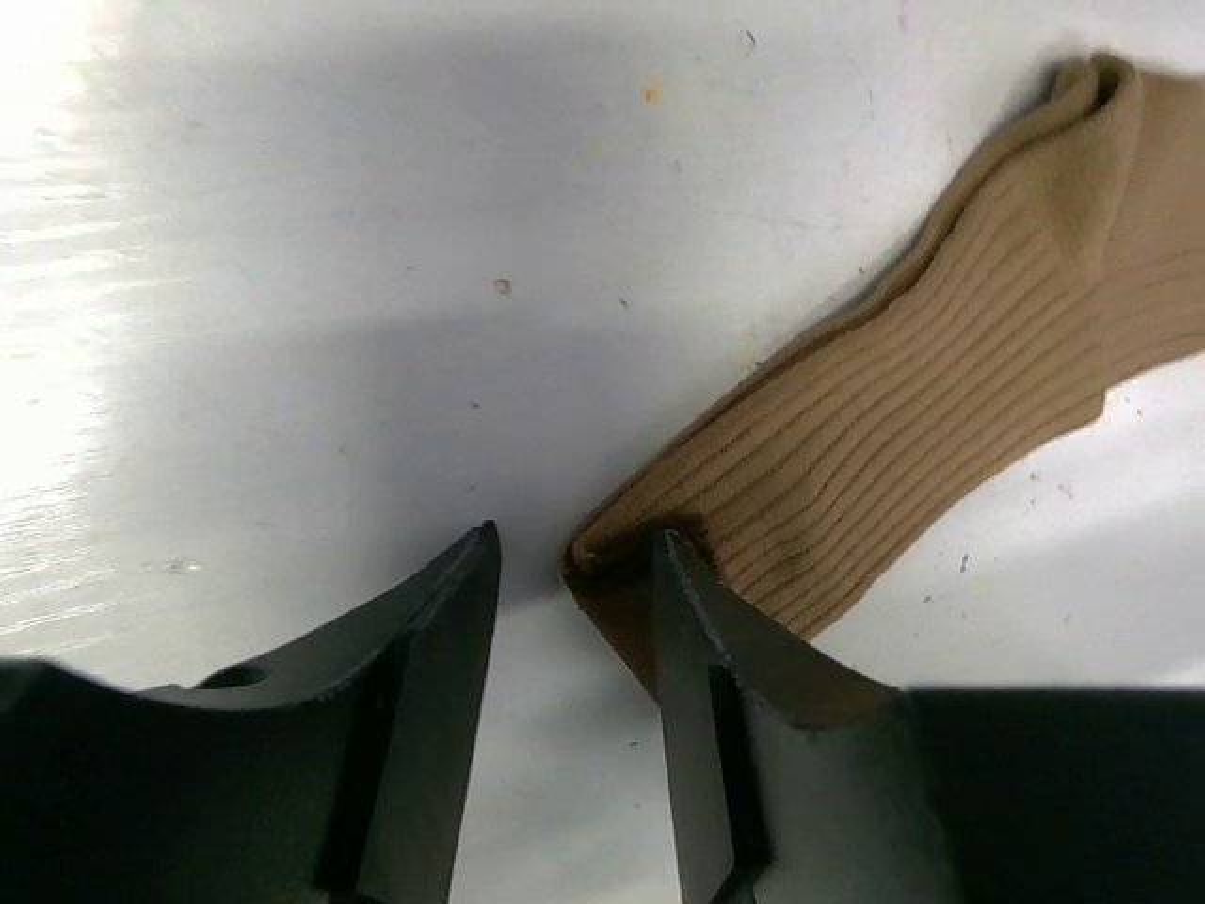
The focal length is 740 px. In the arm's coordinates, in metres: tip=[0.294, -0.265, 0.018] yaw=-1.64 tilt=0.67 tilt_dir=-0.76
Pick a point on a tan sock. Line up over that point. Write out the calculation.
Tan sock: pixel (1047, 283)
Going straight down, the gripper lands at: (552, 524)
Error right in the picture ≈ 0.127 m
Error up in the picture ≈ 0.046 m
Picture right, in the arm's axes = (cos(yaw), sin(yaw)) = (cos(-1.64), sin(-1.64)) = (-0.069, -0.998)
Picture up, in the arm's axes = (-sin(yaw), cos(yaw)) = (0.998, -0.069)
Move = error right * picture right + error up * picture up = 0.127 * (-0.069, -0.998) + 0.046 * (0.998, -0.069) = (0.037, -0.130) m
Goal = tip + move = (0.294, -0.265) + (0.037, -0.130) = (0.331, -0.395) m
Distance to move = sqrt(0.037^2 + (-0.130)^2) = 0.135 m
Already lined up (within 0.02 m)? 0.135 >= 0.02, so no
